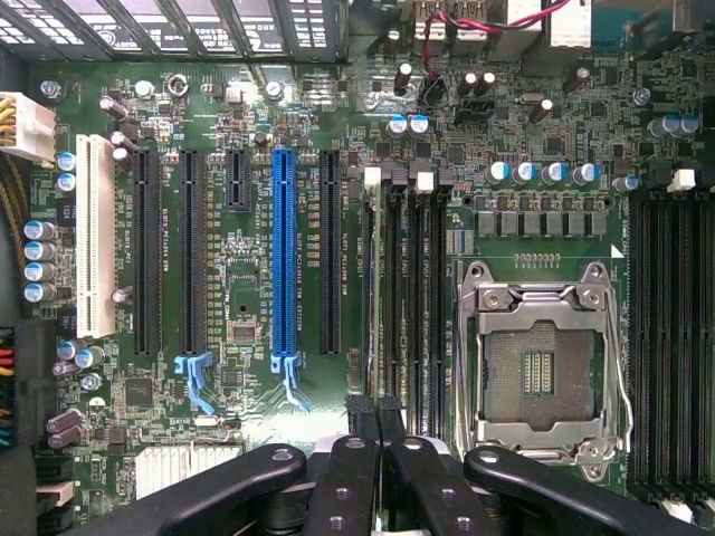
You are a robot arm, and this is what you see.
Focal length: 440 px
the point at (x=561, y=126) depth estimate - 20.5 centimetres
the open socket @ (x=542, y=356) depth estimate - 20.2 centimetres
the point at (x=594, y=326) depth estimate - 19.9 centimetres
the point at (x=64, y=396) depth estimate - 19.8 centimetres
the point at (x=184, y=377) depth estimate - 20.0 centimetres
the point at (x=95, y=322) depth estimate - 18.5 centimetres
